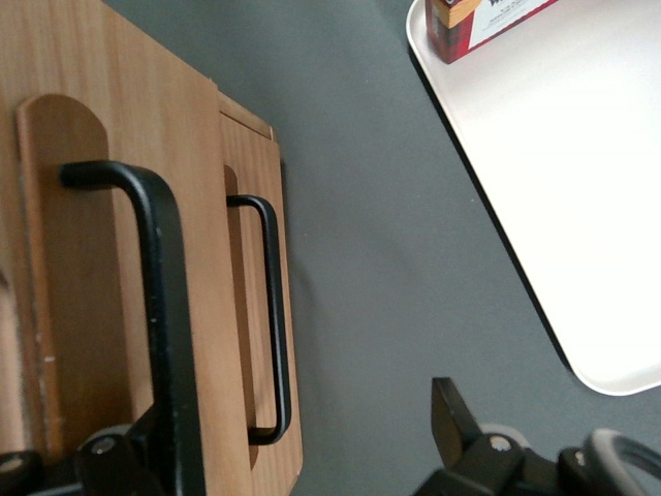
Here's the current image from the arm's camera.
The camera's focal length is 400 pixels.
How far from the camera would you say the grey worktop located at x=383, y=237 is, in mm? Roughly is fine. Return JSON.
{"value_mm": 374}

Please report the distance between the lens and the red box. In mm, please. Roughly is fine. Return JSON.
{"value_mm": 286}

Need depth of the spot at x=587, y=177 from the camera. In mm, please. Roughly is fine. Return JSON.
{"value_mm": 330}

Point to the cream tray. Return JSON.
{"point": [536, 175]}

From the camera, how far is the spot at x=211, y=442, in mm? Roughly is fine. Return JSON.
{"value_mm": 188}

